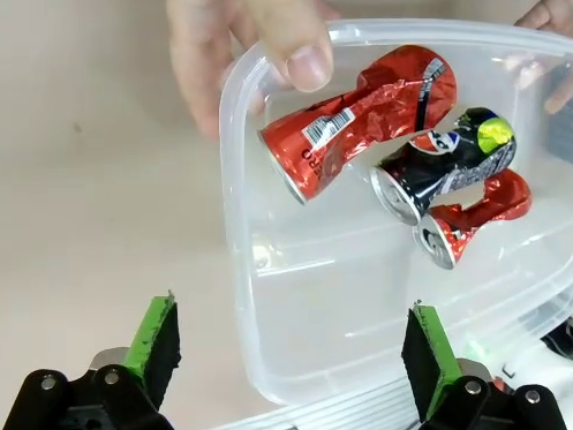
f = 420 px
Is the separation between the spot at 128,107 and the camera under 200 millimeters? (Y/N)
N
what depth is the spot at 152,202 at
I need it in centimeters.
It's about 37.6 centimeters away.
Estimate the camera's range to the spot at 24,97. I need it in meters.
Estimated at 0.297 meters.
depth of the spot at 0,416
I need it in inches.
Its depth is about 16.0 inches.
